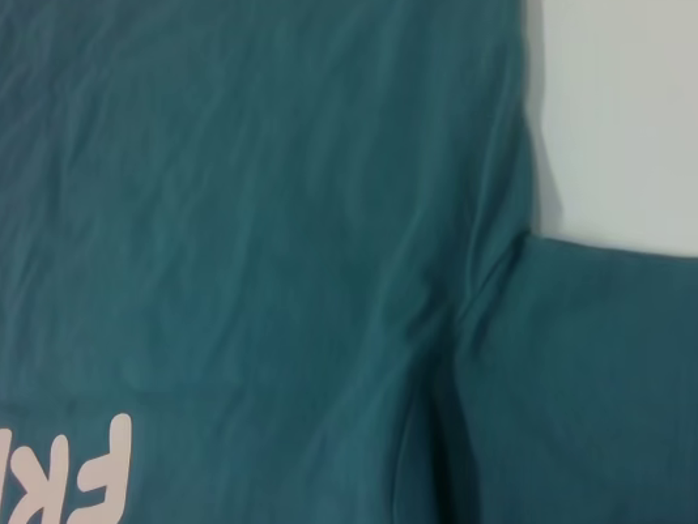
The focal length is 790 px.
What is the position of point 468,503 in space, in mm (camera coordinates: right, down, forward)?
(36, 72, 234)

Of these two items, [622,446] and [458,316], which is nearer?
[622,446]

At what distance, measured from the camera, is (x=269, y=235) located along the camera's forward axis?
33.0 cm

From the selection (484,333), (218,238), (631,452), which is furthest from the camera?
(218,238)

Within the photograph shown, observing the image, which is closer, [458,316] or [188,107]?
[458,316]

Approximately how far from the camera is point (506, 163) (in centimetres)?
27.8

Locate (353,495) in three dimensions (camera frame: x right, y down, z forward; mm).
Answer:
(1, 75, 253)

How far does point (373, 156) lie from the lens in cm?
31.7

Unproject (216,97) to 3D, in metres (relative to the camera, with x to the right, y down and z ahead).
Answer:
(-0.065, -0.081, 0.393)

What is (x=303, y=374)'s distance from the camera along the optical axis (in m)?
0.289

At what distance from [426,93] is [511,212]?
0.239 feet

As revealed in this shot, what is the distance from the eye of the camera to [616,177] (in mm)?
258

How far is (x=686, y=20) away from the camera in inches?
10.59

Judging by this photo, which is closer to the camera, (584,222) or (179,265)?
(584,222)

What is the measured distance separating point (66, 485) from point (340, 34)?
227mm

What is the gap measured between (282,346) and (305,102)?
0.117m

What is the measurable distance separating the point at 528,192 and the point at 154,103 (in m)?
0.228

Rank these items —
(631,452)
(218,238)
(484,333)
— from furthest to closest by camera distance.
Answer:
(218,238) > (484,333) > (631,452)

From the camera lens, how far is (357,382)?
271 millimetres

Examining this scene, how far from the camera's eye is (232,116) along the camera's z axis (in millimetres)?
379

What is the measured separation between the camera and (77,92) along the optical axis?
466 millimetres

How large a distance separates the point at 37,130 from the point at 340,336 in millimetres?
277

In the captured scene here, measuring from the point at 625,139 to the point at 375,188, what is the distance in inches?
3.72
